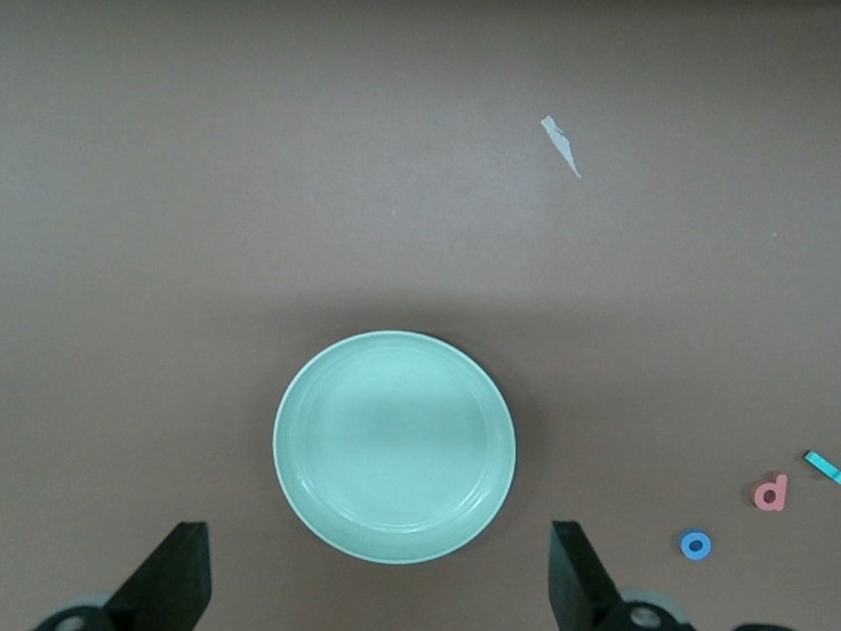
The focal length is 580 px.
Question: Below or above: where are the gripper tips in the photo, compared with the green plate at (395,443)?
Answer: Below

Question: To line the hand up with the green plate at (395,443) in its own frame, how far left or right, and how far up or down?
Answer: 0.9 centimeters left, 7.4 centimeters down

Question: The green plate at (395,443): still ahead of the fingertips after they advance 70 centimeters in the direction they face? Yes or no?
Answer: No

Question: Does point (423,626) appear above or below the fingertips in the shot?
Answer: Below

